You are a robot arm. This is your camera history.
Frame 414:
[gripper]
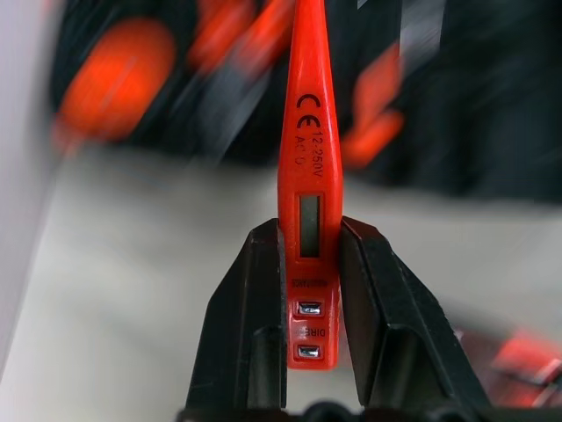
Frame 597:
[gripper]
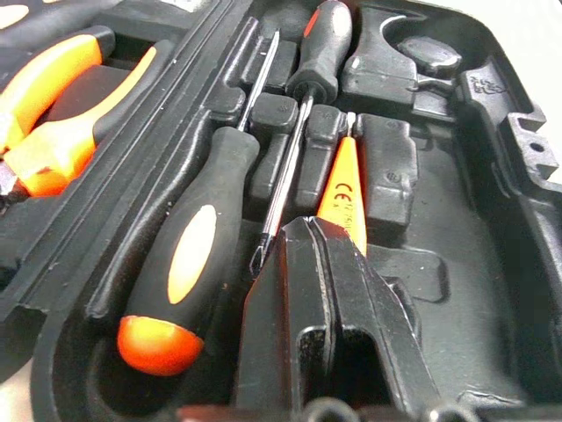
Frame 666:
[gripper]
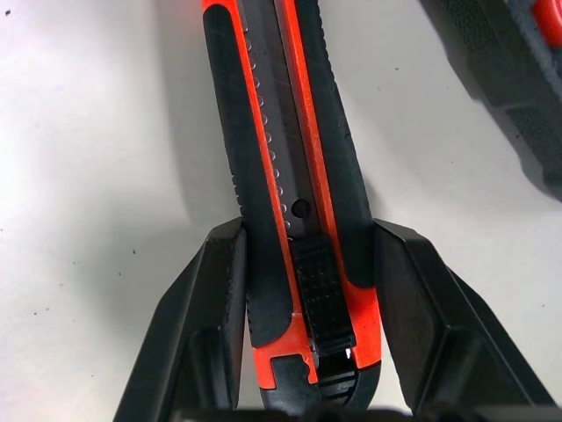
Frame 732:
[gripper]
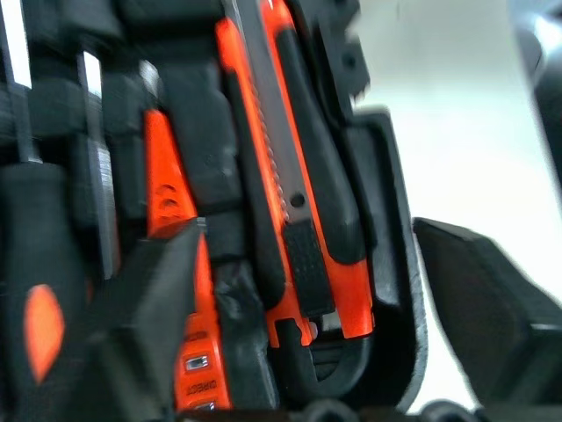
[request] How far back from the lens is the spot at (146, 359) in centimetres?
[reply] approx. 6.3 cm
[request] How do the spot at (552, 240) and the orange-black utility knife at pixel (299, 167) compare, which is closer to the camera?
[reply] the orange-black utility knife at pixel (299, 167)
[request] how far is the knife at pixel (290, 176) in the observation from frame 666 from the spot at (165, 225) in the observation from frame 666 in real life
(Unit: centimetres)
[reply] approx. 3.7 cm
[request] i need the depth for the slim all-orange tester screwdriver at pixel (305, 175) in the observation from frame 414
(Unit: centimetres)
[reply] approx. 8.7 cm
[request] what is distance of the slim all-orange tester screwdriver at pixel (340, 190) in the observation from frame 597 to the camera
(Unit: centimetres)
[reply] approx. 11.3 cm
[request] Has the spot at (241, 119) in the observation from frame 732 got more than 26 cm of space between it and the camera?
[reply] no
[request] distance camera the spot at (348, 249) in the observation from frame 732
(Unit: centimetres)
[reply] approx. 11.5 cm
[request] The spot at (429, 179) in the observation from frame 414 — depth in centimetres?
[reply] approx. 15.3 cm
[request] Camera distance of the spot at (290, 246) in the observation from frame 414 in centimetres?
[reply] approx. 9.2 cm
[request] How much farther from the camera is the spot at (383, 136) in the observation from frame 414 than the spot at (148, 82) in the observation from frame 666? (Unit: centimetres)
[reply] 6.8 cm
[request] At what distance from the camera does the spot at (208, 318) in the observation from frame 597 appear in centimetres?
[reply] approx. 8.4 cm
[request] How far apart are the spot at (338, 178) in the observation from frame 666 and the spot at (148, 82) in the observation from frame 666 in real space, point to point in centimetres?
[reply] approx. 5.8 cm
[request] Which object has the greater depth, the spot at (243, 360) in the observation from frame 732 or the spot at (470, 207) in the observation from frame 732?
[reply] the spot at (470, 207) in the observation from frame 732
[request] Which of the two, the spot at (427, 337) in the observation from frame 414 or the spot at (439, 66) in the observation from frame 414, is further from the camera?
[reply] the spot at (439, 66) in the observation from frame 414
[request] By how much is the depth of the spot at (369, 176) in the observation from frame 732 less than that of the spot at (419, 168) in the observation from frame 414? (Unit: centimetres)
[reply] 3.5 cm
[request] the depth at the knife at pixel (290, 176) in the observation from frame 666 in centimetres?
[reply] approx. 9.4 cm
